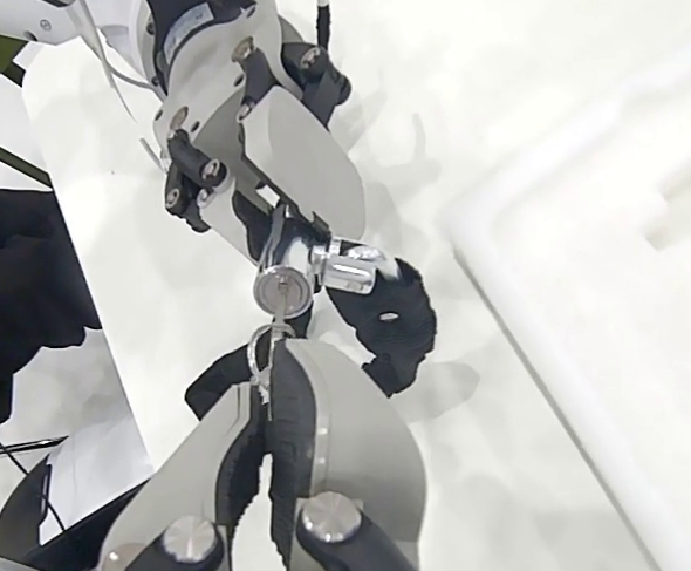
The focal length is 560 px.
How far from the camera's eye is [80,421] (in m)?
1.187

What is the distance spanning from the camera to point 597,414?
10.36 inches

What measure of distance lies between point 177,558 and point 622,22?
1.213 feet

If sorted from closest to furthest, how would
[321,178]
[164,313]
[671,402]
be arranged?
[321,178], [671,402], [164,313]

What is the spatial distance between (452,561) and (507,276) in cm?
15.8

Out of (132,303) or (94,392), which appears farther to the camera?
(94,392)

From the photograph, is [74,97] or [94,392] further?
[94,392]

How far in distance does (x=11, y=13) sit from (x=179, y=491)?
33.7 cm

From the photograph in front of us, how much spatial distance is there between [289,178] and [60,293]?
21.61 inches

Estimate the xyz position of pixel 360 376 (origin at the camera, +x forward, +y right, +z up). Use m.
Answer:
(0.111, 0.002, -0.018)

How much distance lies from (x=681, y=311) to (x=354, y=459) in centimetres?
22.4

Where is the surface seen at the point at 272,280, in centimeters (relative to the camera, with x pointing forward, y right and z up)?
(17.8, -2.5, 0.1)

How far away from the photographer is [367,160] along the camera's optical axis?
39.0 cm

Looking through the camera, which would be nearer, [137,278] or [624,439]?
[624,439]

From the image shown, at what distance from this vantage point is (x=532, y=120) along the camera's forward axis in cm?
35.1

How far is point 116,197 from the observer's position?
0.488 m

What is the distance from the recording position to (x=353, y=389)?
0.106 meters

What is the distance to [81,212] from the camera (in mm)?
504

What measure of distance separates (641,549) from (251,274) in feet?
0.955

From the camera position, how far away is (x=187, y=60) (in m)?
0.262

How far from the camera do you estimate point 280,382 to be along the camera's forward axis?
118 mm

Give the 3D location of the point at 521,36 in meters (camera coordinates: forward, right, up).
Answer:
(0.368, 0.100, 0.144)

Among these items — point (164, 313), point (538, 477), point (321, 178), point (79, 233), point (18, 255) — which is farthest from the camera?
point (18, 255)
